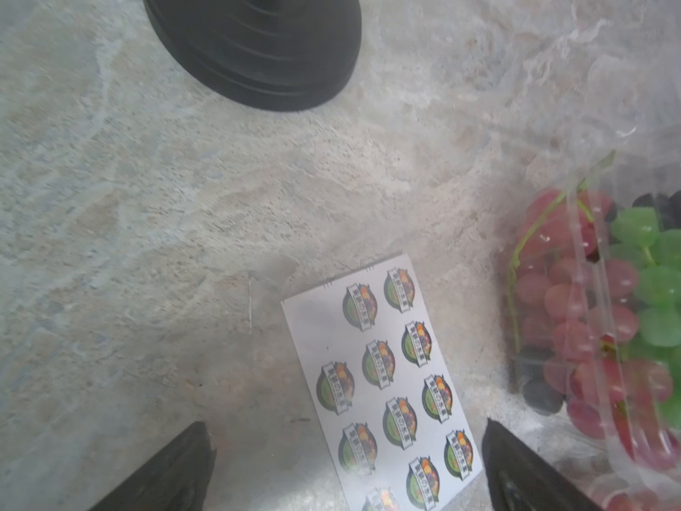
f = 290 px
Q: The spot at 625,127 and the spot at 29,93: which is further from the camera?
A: The spot at 625,127
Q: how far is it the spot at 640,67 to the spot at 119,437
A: 19.8 inches
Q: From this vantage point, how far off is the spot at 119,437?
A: 4.2 inches
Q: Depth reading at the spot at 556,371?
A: 5.4 inches
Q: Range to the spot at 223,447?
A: 4.5 inches
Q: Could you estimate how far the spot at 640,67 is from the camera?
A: 11.7 inches
